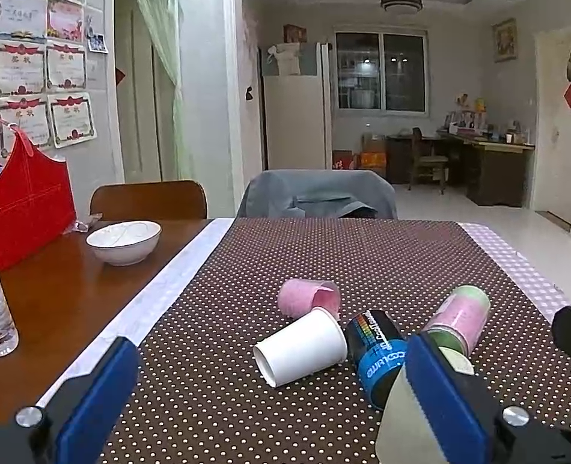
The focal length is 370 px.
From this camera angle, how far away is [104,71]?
4.698ft

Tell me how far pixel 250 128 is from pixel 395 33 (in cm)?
311.9

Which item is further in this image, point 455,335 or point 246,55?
point 246,55

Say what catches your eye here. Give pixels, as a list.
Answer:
- glazed white ceramic bowl (124,241)

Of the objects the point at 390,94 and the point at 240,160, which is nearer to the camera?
the point at 240,160

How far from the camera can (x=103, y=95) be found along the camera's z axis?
1.448 m

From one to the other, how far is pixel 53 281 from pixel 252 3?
370.9cm

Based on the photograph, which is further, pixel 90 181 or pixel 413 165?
pixel 413 165

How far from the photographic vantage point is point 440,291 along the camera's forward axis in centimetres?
57.7

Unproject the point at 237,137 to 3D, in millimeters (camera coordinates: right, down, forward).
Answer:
(-337, -669, 2534)

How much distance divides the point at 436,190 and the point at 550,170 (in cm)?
149.4

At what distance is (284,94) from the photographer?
3878 mm

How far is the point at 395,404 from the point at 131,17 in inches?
105.95

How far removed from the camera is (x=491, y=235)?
32.09 inches

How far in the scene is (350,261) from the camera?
2.305ft

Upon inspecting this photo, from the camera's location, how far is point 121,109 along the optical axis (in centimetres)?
228.1

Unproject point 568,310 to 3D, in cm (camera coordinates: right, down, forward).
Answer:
(12.0, 3.2, 11.9)

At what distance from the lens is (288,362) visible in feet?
1.211
